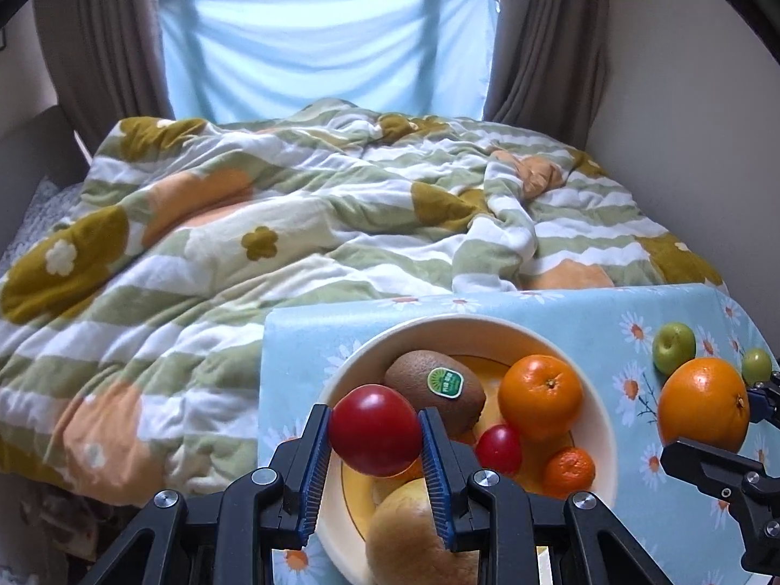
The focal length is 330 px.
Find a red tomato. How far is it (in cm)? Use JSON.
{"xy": [373, 429], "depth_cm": 10.2}
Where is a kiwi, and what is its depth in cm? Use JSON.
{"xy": [427, 378], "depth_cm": 19.1}
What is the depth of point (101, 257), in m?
0.475
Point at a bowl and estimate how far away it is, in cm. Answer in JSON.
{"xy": [452, 334], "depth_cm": 22.8}
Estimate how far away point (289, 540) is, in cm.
6.5
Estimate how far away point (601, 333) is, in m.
0.267
